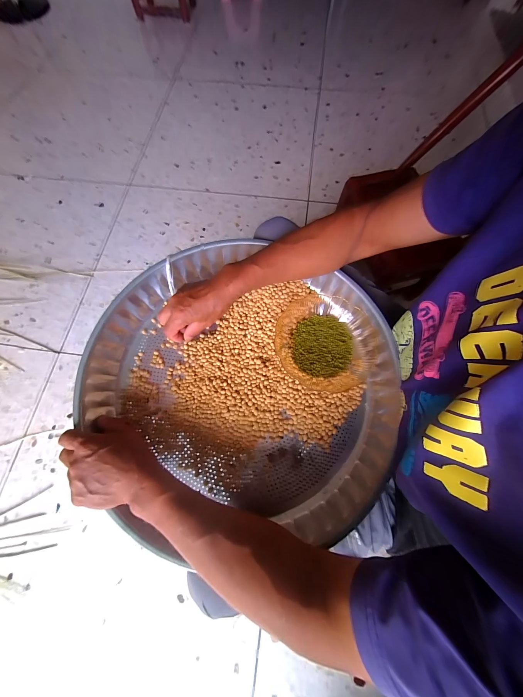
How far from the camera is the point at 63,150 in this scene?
4.330 feet

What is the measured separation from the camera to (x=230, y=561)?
0.249 meters

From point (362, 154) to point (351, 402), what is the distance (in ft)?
4.725

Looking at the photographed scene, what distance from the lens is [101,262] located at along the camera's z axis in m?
1.029

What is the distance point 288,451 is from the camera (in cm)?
37.9

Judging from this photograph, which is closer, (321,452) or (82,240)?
(321,452)

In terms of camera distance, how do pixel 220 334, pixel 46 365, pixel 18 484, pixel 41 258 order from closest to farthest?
pixel 220 334, pixel 18 484, pixel 46 365, pixel 41 258

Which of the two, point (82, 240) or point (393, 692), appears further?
point (82, 240)

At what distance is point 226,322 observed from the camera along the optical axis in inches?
17.20

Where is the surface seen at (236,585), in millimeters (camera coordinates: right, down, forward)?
(-27, 250, 240)

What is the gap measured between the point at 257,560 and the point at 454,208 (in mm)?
436

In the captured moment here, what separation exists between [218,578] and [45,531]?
862 millimetres

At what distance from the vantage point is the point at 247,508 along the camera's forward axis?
35.6 cm

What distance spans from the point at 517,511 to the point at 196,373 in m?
0.394

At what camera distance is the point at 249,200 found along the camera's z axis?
3.694ft

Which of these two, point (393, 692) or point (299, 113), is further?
point (299, 113)

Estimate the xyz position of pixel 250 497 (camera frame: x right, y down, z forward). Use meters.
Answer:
(-0.017, 0.238, 0.363)

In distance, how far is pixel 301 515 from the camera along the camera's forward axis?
34.4 cm

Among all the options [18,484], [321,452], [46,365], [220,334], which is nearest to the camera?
[321,452]

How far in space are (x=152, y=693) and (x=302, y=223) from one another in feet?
5.646

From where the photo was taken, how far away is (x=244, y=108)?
1373mm

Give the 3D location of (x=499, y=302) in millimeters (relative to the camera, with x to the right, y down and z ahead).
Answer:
(218, -42, 208)

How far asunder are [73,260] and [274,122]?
1314mm
